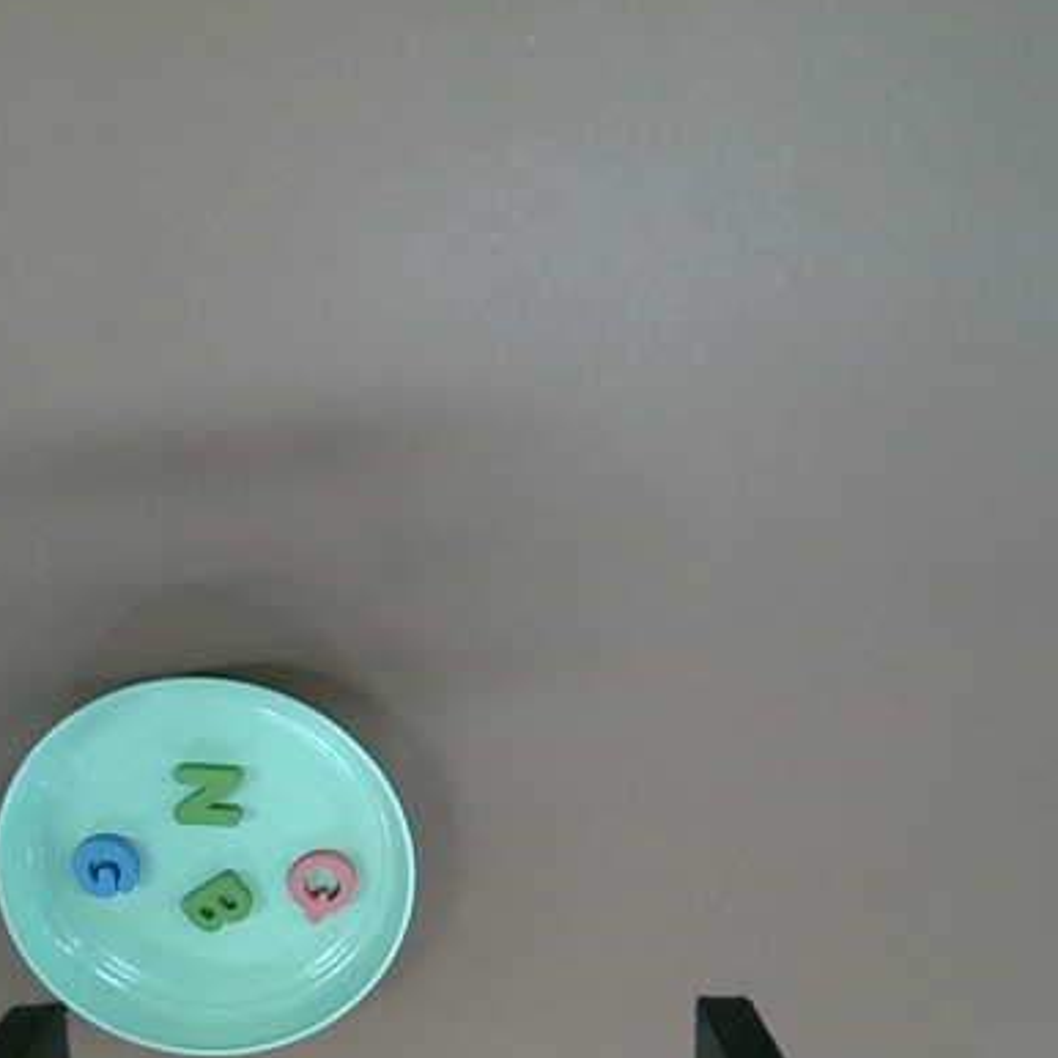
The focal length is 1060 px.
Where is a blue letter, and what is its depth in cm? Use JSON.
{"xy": [105, 864], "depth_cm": 52.0}
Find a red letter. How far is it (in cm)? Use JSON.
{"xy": [324, 883], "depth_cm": 52.8}
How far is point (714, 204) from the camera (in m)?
0.454
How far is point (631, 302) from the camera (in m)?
0.464
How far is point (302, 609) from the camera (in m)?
0.497
